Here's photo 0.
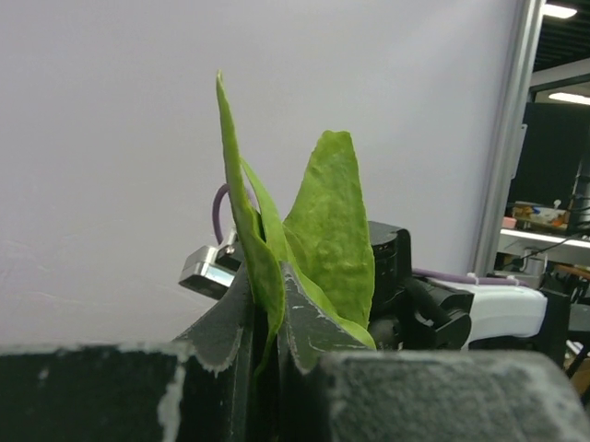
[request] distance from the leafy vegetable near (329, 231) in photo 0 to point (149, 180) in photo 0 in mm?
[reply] 525 millimetres
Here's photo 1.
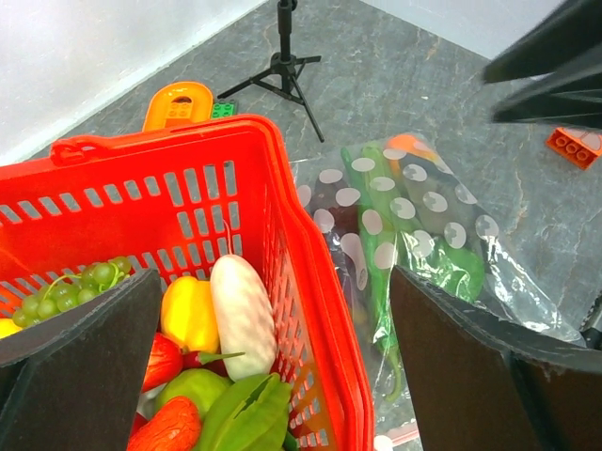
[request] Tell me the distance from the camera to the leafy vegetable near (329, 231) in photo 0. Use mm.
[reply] 164 millimetres
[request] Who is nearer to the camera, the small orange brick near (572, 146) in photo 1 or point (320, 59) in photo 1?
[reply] the small orange brick near (572, 146) in photo 1
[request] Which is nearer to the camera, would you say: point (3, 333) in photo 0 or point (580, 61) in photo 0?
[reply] point (3, 333) in photo 0
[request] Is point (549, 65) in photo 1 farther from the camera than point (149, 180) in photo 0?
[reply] no
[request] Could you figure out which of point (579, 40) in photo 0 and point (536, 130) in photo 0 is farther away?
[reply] point (579, 40) in photo 0
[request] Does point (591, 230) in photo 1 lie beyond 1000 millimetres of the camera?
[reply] no
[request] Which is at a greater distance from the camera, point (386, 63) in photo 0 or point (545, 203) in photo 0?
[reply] point (545, 203) in photo 0
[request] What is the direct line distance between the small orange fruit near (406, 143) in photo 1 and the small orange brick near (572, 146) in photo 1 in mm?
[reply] 265 millimetres
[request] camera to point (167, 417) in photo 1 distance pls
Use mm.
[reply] 300 millimetres
